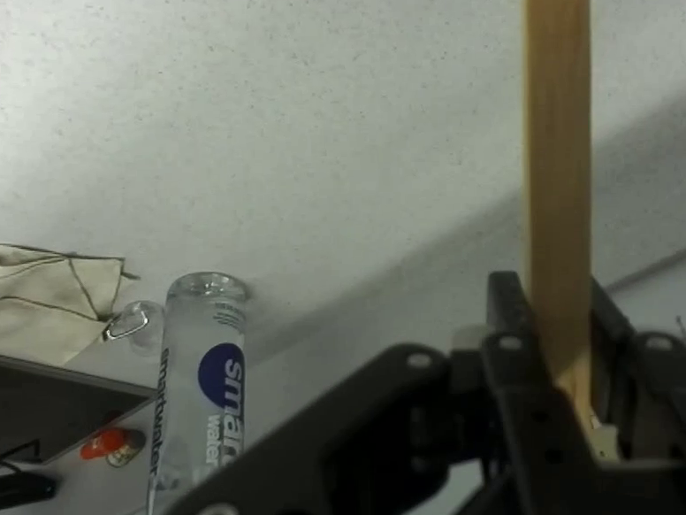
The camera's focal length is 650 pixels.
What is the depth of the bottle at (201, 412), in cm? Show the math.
True span ≈ 7.0 cm
Edges: (157, 408), (244, 416)
Span in the image = √((244 - 157)² + (416 - 408)²) = 87 px
Depth = focal length × true span / span in the image = 650 × 7.0 / 87 = 52.3 cm
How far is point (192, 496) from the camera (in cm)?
8.9
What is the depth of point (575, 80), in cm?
13.0
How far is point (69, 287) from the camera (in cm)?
58.6
